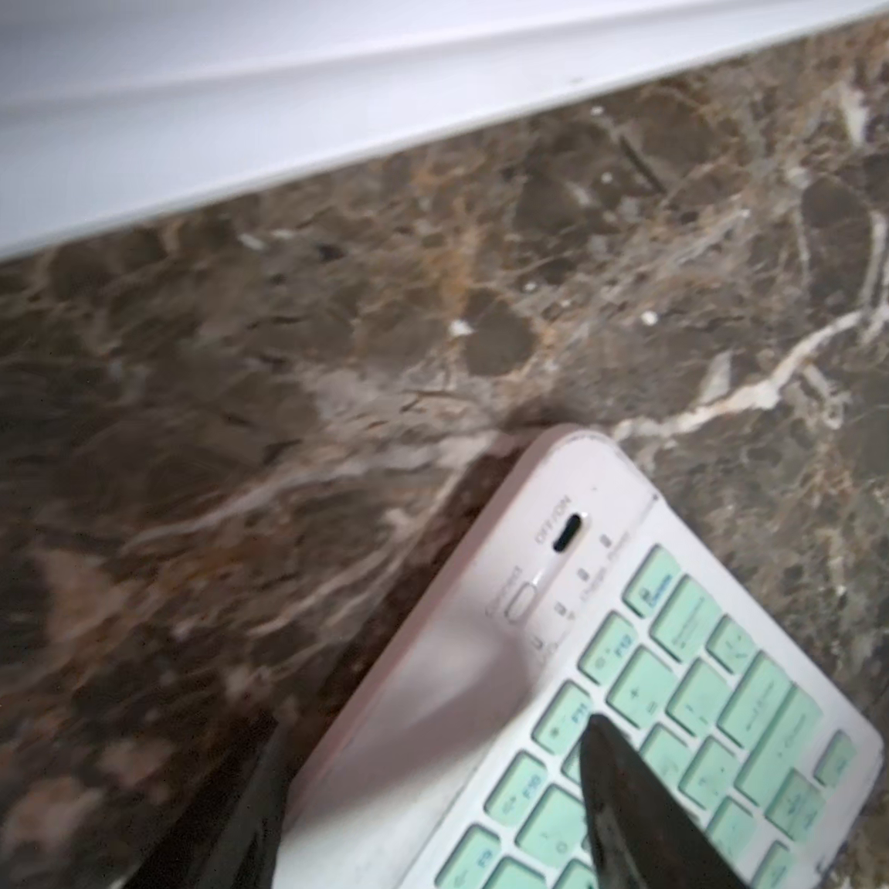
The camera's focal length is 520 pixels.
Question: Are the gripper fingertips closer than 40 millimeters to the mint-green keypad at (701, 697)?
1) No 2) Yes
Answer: 1

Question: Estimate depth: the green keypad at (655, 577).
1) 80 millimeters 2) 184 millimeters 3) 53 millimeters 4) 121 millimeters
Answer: 4

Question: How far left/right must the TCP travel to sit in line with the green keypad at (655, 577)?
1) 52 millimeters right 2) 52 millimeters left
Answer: 1

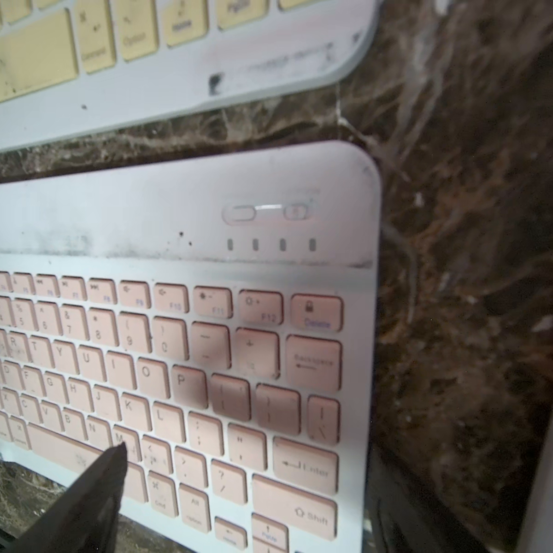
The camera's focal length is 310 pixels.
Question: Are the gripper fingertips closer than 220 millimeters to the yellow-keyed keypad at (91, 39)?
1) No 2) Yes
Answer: 2

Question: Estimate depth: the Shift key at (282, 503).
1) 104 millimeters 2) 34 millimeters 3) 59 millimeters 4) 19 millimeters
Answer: 1

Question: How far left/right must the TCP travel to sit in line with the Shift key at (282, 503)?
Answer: 13 millimeters right

